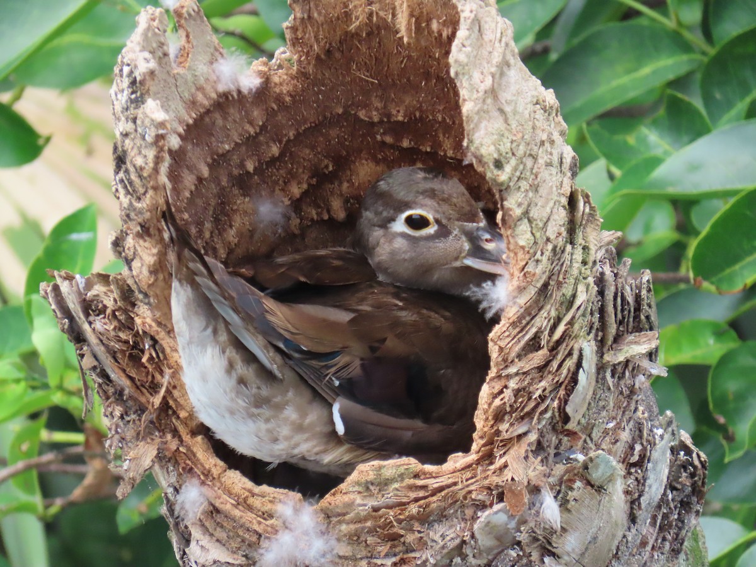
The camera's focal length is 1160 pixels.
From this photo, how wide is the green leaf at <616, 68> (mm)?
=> Approx. 47 mm.
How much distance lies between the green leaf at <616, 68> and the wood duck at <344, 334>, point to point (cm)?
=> Approx. 25 cm.
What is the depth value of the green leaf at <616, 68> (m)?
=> Approx. 0.71 m.
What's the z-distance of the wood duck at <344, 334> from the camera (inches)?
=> Approx. 24 in.
